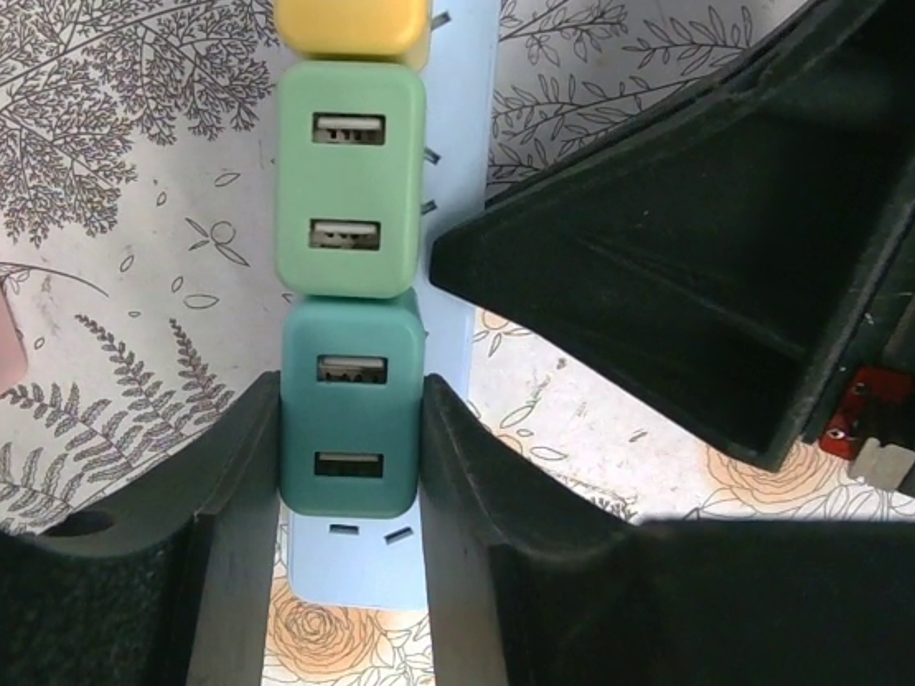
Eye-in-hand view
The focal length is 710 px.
Input: If a photographer sorted just the teal plug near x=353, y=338 and the light blue power strip into near and far layers, would the teal plug go in the background or the foreground?
Options: the foreground | the background
Output: the foreground
Input: Suppose the light blue power strip were placed in the teal plug's spot. Would it appear smaller in the camera image than it does now?
Options: yes | no
Output: no
Input: If you crop this photo a little at a time from the bottom edge, which of the teal plug or the light blue power strip gets cut off first?
Options: the teal plug | the light blue power strip
Output: the light blue power strip
